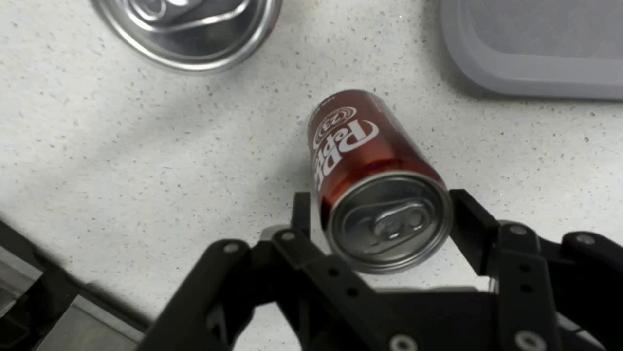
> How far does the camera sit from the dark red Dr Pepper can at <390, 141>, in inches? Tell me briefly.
That's 6.1 in.
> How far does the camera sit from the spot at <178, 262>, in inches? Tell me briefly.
That's 11.8 in.
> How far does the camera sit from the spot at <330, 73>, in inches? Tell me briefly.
That's 8.6 in.
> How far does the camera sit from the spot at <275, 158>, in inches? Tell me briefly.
That's 9.8 in.
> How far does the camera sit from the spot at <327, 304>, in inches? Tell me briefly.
That's 3.3 in.
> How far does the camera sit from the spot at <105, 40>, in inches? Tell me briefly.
That's 8.1 in.
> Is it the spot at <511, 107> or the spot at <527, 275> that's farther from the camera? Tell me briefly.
The spot at <511, 107>, by depth.
